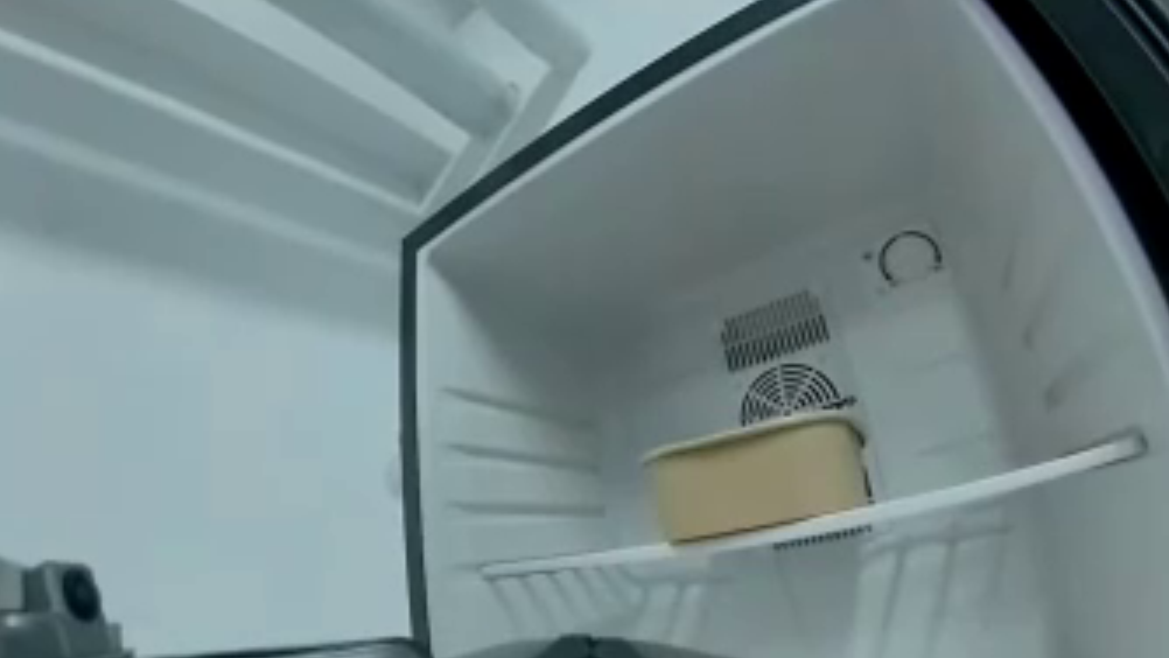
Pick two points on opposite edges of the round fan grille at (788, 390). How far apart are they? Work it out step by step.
Real span ~ 7.3 cm
Endpoints: (742, 399), (832, 382)
Span in pixels = sqrt((832 - 742)**2 + (399 - 382)**2) = 92 px
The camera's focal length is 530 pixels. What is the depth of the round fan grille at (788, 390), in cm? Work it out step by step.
Depth = focal length * real span / span in pixels = 530 * 7.3 / 92 = 42.1 cm
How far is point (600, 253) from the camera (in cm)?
40.6
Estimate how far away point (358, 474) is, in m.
0.86
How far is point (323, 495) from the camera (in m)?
0.80
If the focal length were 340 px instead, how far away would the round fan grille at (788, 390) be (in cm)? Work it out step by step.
Depth = focal length * real span / span in pixels = 340 * 7.3 / 92 = 27.0 cm
